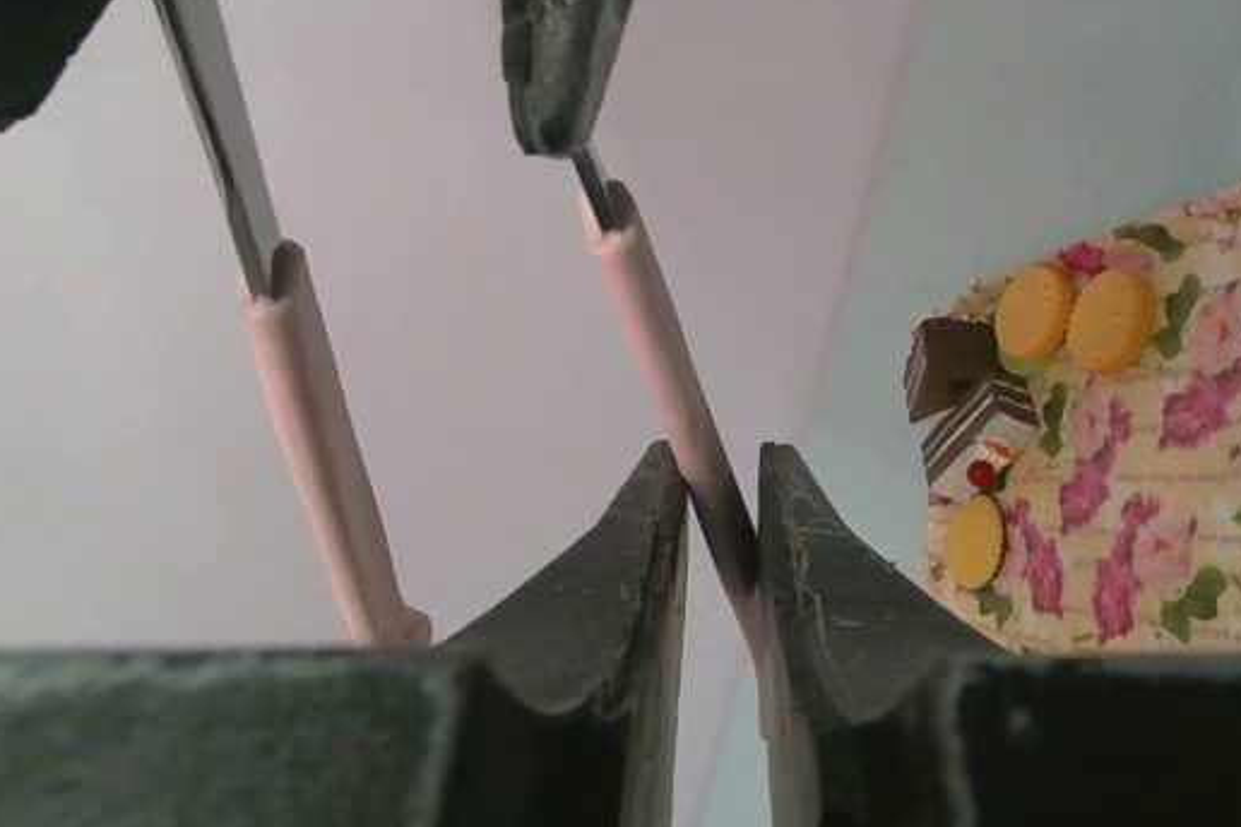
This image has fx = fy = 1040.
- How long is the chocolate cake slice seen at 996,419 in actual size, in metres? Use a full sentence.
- The true length of the chocolate cake slice seen at 996,419, not its pixel size, is 0.068 m.
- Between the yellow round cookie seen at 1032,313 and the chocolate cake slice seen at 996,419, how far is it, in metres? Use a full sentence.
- The actual distance between the chocolate cake slice seen at 996,419 and the yellow round cookie seen at 1032,313 is close to 0.054 m.
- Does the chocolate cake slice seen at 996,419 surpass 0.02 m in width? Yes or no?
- yes
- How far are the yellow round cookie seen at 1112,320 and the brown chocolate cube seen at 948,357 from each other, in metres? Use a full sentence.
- distance from the yellow round cookie seen at 1112,320 to the brown chocolate cube seen at 948,357 is roughly 0.096 m
